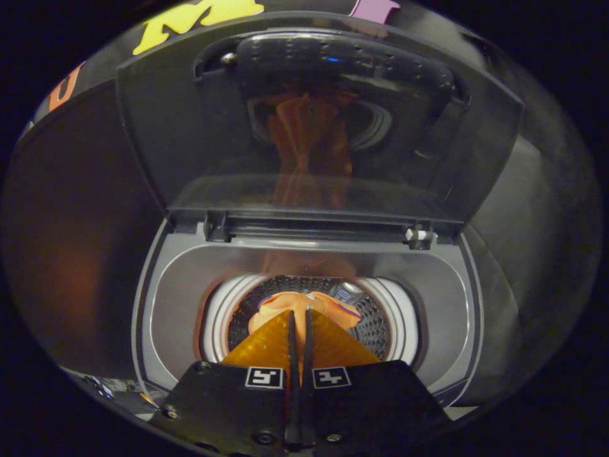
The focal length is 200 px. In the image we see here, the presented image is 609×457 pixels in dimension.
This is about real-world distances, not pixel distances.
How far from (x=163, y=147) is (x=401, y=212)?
24.3 cm

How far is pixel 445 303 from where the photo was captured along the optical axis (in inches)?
7.07

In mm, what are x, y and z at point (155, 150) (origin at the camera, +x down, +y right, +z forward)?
(-84, -139, 138)

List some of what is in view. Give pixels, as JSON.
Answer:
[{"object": "washing machine", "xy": [310, 266]}]

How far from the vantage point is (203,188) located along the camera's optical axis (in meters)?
0.18

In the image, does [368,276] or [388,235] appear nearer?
[388,235]

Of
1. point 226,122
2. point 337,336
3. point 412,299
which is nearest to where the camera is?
point 337,336

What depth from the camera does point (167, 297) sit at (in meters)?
0.17

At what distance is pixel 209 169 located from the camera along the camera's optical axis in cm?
16.1

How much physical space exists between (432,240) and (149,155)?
1.027 ft

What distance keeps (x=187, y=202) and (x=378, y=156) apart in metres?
0.19

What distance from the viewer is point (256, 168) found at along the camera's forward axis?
16.3cm

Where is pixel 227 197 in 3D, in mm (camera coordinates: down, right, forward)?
(-35, -75, 188)

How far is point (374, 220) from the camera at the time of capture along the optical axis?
0.668 feet

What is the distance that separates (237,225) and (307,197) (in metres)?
0.09

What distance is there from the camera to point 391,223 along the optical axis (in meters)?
0.20

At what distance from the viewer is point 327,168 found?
162mm

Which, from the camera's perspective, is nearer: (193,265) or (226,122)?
(226,122)
